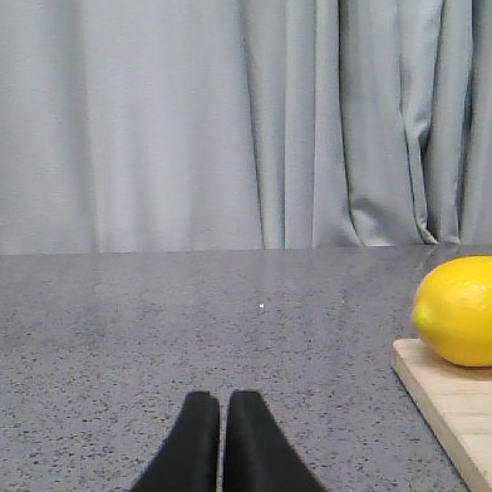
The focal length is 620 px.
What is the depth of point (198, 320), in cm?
51.0
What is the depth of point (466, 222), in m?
0.737
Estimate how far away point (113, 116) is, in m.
0.717
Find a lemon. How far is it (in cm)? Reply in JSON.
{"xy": [485, 310], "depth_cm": 34.3}
